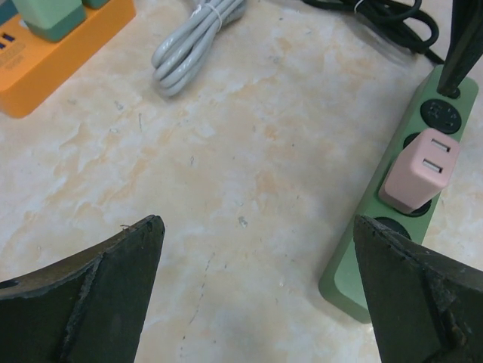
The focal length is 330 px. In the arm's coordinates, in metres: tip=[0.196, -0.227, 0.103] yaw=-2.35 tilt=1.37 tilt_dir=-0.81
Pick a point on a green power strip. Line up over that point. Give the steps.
Green power strip: at (439, 113)
Going straight down, the gripper lands at: (242, 271)
Gap right in the image ≈ 0.164 m
Gap up in the image ≈ 0.131 m
Image right, in the arm's axes = (cos(yaw), sin(yaw)) = (cos(-2.35), sin(-2.35)) = (-0.703, -0.711)
Image up, in the arm's axes = (-sin(yaw), cos(yaw)) = (0.711, -0.703)
Move = gap right × image right + gap up × image up = 0.164 × (-0.703, -0.711) + 0.131 × (0.711, -0.703) = (-0.022, -0.209) m
Target = tip + move = (0.196, -0.227) + (-0.022, -0.209) = (0.174, -0.436) m
Distance to move = √((-0.022)² + (-0.209)²) = 0.210 m
Lined up to begin with (within 0.02 m)? 0.210 ≥ 0.02, so no
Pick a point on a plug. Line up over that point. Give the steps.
Plug: at (419, 173)
Going straight down, the gripper lands at: (242, 271)
Gap right in the image ≈ 0.098 m
Gap up in the image ≈ 0.042 m
Image right, in the arm's axes = (cos(yaw), sin(yaw)) = (cos(-2.35), sin(-2.35)) = (-0.703, -0.711)
Image up, in the arm's axes = (-sin(yaw), cos(yaw)) = (0.711, -0.703)
Move = gap right × image right + gap up × image up = 0.098 × (-0.703, -0.711) + 0.042 × (0.711, -0.703) = (-0.039, -0.099) m
Target = tip + move = (0.196, -0.227) + (-0.039, -0.099) = (0.157, -0.326) m
Distance to move = √((-0.039)² + (-0.099)²) = 0.106 m
Lined up to begin with (within 0.02 m)? 0.106 ≥ 0.02, so no
